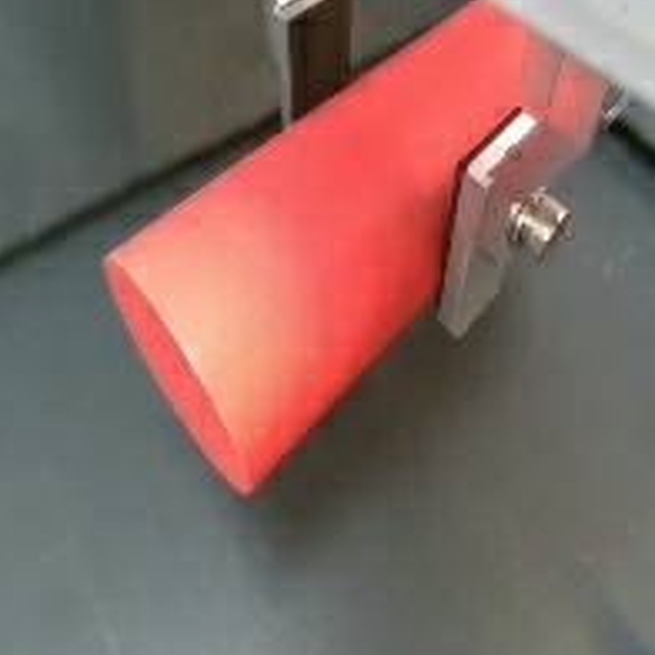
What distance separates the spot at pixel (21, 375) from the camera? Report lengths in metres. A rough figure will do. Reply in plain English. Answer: Roughly 0.18m from the viewpoint.
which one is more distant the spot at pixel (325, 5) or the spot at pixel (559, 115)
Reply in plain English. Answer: The spot at pixel (325, 5) is further away.
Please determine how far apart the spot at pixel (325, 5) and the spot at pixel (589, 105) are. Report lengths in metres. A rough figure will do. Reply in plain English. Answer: The distance is about 0.08m.
